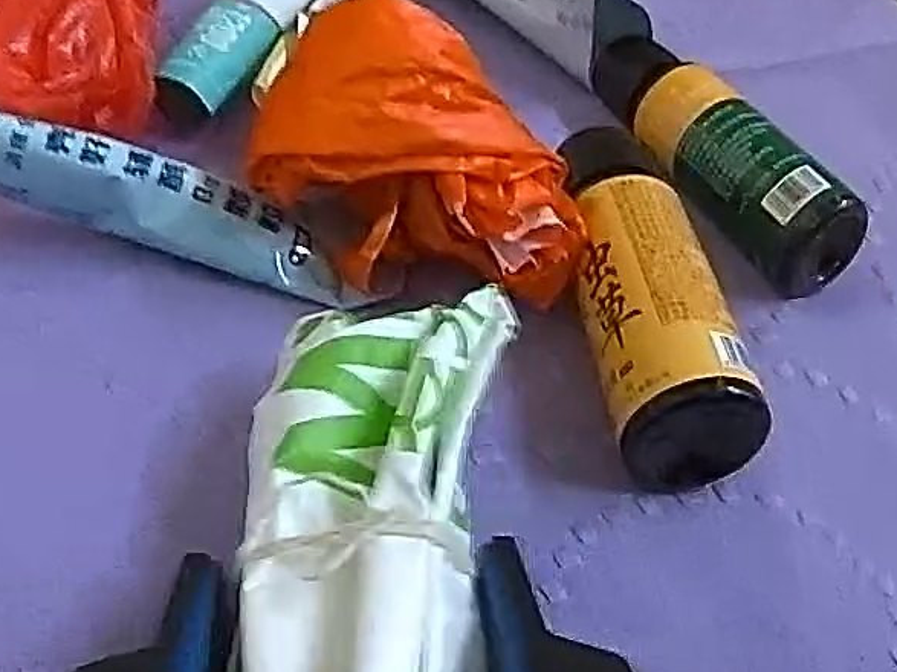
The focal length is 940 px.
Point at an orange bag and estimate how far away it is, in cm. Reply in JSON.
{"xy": [379, 110], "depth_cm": 14.2}
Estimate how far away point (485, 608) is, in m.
0.104
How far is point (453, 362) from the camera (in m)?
0.123
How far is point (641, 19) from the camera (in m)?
0.198
